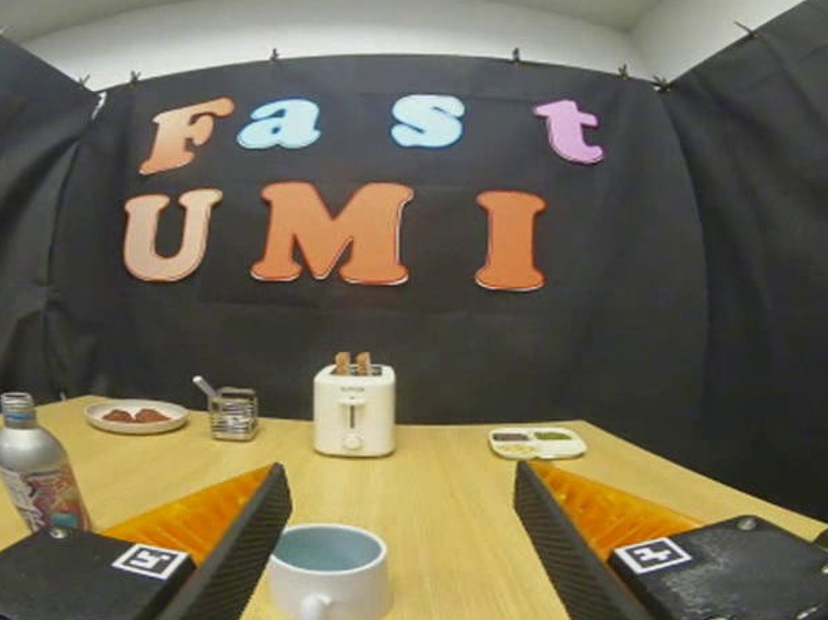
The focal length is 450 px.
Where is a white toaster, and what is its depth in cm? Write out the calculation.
Location: (354, 397)
Edge pixels: (314, 410), (394, 410)
Size in the image = 394 - 314 = 80 px
Physical size: about 12.0 cm
Distance = focal length * physical size / size in the image = 450 * 12.0 / 80 = 67.5 cm
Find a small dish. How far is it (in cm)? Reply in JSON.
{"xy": [106, 408], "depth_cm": 74.4}
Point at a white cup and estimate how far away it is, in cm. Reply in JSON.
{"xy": [329, 558], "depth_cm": 28.2}
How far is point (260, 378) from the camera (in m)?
0.95
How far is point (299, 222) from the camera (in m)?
0.96
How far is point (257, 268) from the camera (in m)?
0.96
